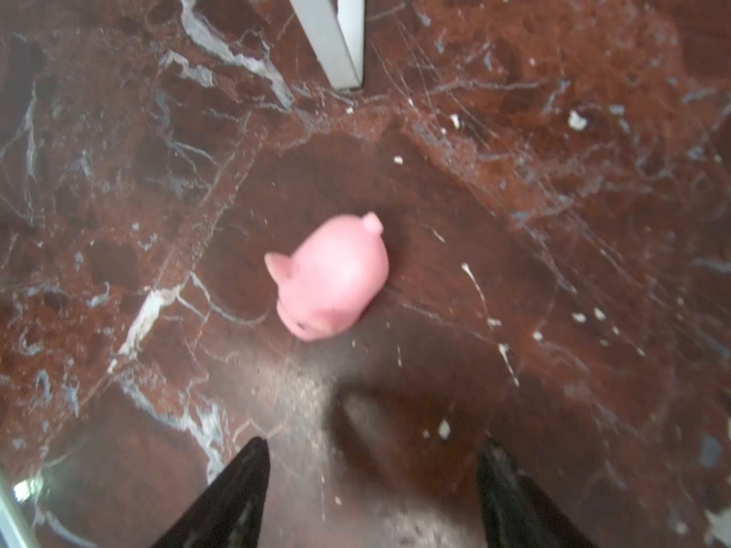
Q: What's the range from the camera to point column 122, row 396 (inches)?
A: 5.8 in.
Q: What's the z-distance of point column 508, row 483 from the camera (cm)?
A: 7.2 cm.
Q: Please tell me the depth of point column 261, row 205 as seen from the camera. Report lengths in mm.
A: 139 mm.
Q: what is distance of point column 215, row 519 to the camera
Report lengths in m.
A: 0.064 m.
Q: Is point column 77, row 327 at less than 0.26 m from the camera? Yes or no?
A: Yes.
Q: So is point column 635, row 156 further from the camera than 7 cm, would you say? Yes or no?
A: Yes.
